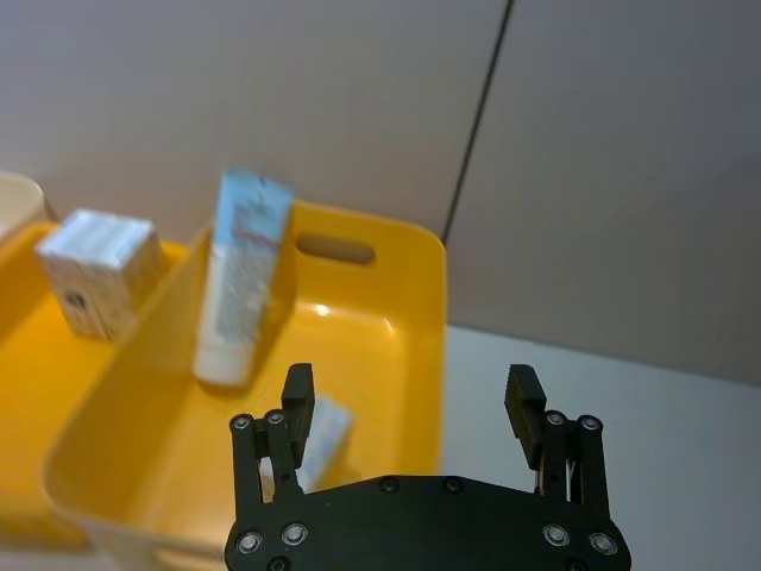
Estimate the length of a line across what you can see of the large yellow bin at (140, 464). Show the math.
Physical size ≈ 27.6 cm
Edges: (45, 476), (445, 296)
Size in pixels = sqrt((445 - 45)^2 + (476 - 296)^2) = 439 px
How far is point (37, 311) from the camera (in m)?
0.44
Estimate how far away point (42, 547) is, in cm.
30.3
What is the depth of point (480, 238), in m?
0.44
